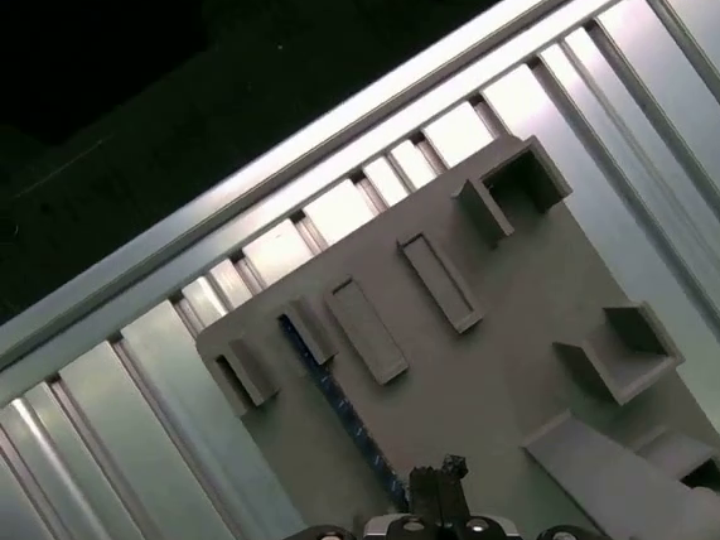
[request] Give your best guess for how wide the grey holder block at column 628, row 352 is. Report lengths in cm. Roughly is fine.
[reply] 5
